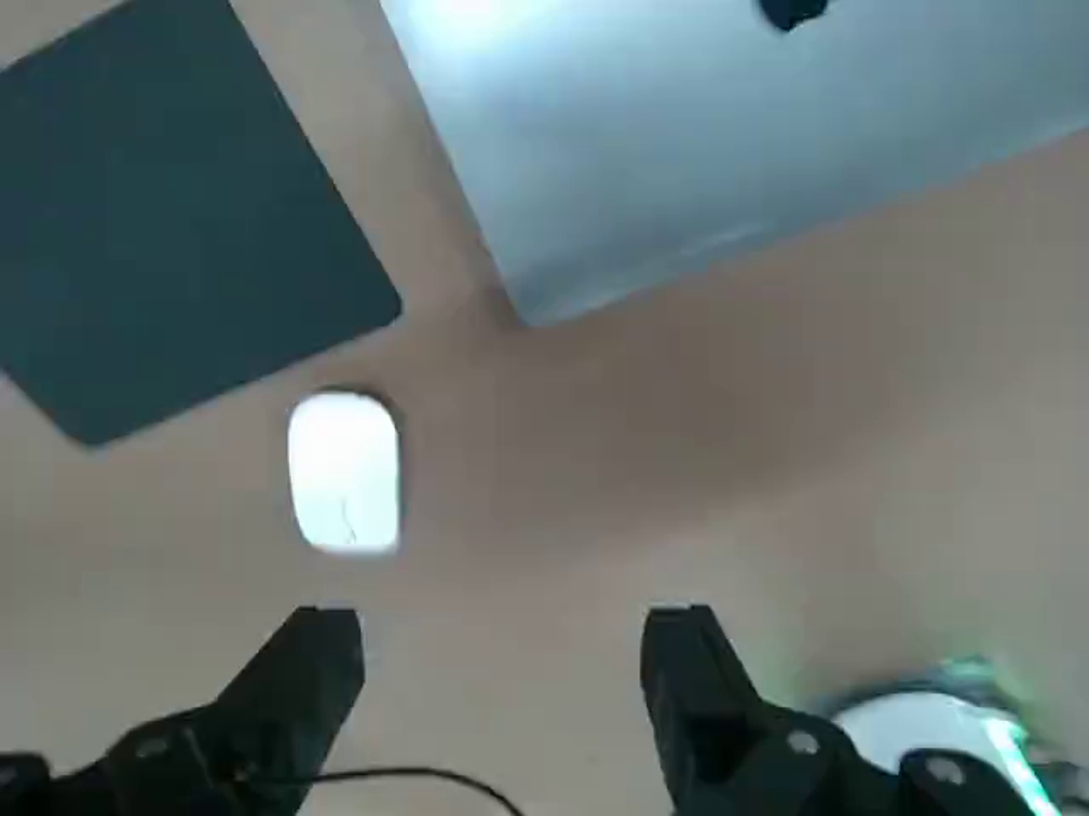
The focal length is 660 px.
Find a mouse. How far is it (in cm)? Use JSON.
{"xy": [346, 473], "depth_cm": 36.8}
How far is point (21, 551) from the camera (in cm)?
40.7
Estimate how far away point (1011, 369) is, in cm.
36.6
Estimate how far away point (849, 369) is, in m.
0.361
